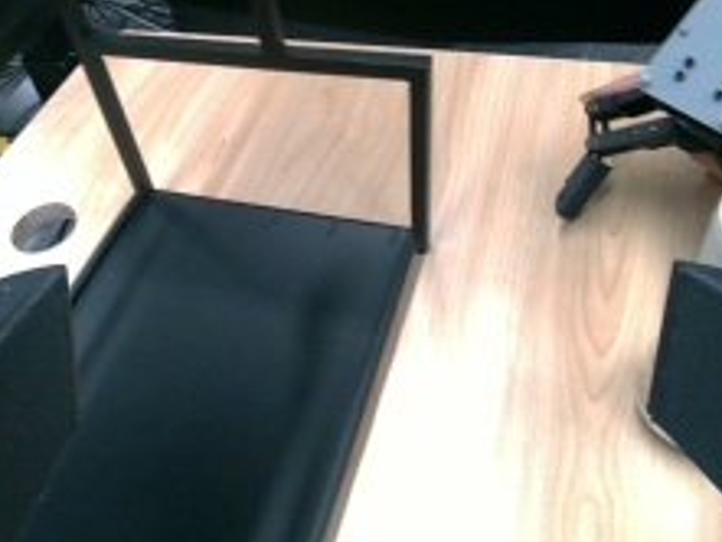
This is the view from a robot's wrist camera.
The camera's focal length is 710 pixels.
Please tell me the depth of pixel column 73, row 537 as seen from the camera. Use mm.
~319 mm
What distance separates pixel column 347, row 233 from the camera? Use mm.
~434 mm
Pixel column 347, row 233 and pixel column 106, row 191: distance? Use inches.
~7.1 in
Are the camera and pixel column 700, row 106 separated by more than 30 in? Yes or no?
No
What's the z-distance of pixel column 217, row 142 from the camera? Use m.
~0.508 m
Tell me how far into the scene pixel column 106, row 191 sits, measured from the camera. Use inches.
~19.0 in
